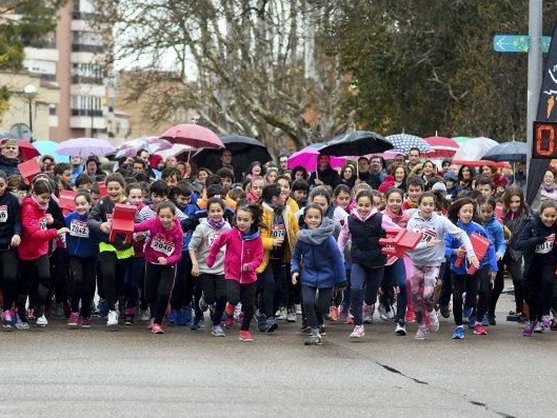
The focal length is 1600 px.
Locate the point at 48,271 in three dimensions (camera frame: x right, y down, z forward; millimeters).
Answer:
(-2458, 665, 17142)

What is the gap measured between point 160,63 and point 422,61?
11.6 meters

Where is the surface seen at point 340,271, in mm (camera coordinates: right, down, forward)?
(628, 628, 16197)

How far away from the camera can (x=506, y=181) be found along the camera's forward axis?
1077 inches

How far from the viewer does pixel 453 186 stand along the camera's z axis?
79.5ft

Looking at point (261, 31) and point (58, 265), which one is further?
point (261, 31)

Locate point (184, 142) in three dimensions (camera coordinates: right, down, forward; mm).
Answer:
(-1561, -1105, 26705)

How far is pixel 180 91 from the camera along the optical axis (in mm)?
64699

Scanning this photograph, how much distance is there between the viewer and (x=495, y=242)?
17.6 metres

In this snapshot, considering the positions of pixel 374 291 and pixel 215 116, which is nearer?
pixel 374 291

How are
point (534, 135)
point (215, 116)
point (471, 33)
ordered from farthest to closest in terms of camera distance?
point (215, 116)
point (471, 33)
point (534, 135)

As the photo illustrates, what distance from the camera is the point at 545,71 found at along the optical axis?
70.2 ft

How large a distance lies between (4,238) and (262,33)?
126 feet

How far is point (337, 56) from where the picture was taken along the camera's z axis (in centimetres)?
5632

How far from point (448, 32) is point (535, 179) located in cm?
1906

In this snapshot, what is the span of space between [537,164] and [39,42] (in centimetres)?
6016

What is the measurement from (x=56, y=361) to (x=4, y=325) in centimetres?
358

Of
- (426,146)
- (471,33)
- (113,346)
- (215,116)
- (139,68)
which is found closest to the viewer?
(113,346)

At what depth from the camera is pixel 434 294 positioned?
1673cm

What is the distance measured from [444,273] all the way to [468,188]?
6.41 metres

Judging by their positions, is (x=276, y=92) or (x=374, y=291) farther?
(x=276, y=92)

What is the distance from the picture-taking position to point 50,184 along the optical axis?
1719cm

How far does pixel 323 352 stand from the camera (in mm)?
14896
